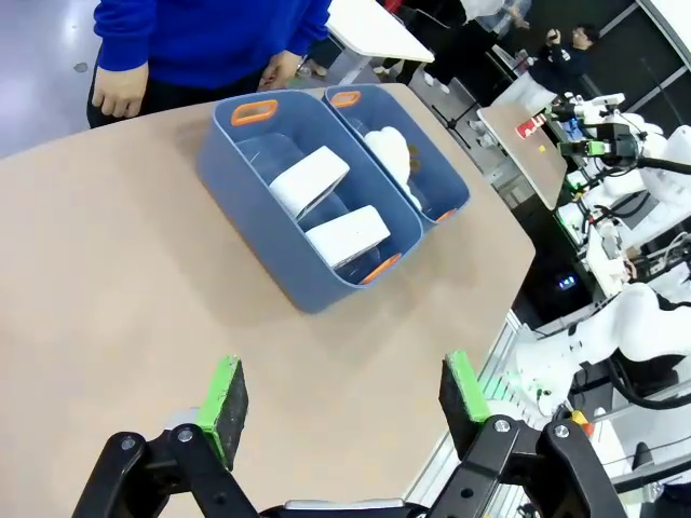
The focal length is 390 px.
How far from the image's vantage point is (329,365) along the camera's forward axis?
454 millimetres

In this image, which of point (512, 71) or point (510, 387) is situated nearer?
point (510, 387)

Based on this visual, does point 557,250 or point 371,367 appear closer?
point 371,367

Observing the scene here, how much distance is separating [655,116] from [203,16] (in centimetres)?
417.5

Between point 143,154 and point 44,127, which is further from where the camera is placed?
point 44,127

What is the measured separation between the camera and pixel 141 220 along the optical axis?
1.301 feet

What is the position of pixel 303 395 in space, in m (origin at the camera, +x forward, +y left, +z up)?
(0.417, 0.045, -0.145)

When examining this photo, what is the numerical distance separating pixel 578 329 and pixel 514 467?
89.3 cm

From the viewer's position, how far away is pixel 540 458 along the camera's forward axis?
0.290 ft

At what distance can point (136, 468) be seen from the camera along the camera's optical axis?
82mm

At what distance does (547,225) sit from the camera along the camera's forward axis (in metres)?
1.759

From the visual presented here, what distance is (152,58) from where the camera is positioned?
54.5 centimetres

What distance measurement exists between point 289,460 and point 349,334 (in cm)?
18.0

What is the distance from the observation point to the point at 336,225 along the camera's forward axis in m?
0.445

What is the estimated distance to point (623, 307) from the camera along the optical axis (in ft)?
2.379

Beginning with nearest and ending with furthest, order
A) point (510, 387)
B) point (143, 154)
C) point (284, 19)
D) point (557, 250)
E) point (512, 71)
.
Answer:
point (143, 154) → point (284, 19) → point (510, 387) → point (557, 250) → point (512, 71)

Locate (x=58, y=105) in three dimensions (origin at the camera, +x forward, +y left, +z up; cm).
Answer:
(121.5, 118.5, 66.2)

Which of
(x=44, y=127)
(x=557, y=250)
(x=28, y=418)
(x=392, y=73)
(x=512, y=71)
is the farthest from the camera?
(x=512, y=71)

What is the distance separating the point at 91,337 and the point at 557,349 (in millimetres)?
938

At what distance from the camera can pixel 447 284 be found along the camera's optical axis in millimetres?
665

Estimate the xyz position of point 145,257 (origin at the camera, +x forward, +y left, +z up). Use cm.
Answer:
(38.0, 21.2, 0.8)

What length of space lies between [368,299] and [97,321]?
34.8 centimetres

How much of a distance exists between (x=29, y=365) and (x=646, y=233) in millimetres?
3719
